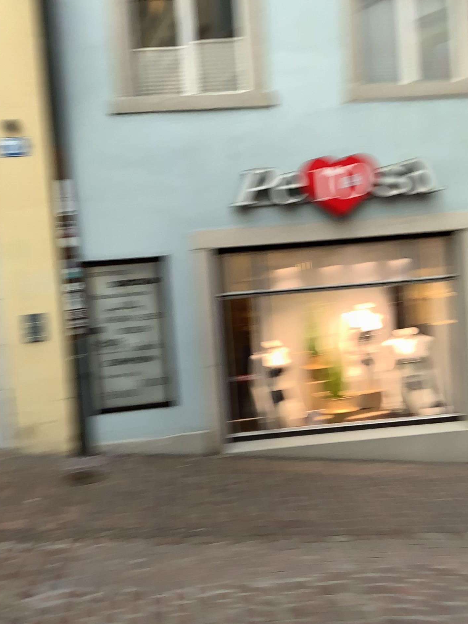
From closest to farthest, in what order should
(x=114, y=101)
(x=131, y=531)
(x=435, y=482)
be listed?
(x=131, y=531), (x=435, y=482), (x=114, y=101)

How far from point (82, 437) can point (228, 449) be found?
1.28 meters

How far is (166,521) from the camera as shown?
338 centimetres

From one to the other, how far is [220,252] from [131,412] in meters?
1.63

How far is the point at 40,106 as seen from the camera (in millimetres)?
4384

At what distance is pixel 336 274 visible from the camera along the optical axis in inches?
191

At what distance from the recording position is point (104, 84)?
14.8 ft

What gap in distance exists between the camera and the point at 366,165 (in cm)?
460

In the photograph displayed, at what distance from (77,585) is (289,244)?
318 centimetres

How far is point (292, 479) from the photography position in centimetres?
416

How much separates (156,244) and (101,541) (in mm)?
2476

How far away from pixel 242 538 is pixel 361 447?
6.49 feet

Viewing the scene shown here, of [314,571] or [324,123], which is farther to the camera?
[324,123]

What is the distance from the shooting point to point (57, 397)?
453 cm

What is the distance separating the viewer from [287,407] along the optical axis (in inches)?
194

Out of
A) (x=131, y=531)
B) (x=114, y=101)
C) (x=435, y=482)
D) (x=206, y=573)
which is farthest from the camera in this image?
(x=114, y=101)

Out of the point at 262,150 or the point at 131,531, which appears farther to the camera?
the point at 262,150

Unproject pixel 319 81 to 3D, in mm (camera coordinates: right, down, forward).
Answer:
(754, -2030, 4620)

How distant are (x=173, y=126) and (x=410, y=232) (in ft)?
7.54

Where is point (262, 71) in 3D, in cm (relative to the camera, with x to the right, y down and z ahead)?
(25, -212, 462)

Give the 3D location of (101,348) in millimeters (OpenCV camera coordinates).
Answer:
(-1157, 320, 4621)

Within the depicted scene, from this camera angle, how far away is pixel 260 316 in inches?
194
